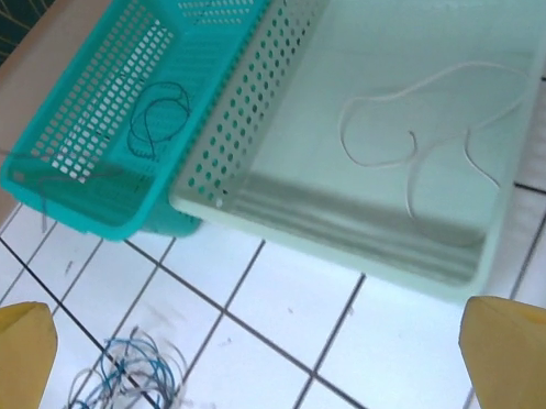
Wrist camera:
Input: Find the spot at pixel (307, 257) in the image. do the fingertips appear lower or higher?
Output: lower
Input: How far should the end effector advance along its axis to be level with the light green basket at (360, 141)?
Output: 31.1 centimeters
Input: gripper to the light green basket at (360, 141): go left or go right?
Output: right
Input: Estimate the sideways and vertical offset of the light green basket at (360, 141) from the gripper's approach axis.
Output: right by 10.5 centimeters, down by 9.4 centimeters
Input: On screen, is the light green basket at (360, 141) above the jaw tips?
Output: yes
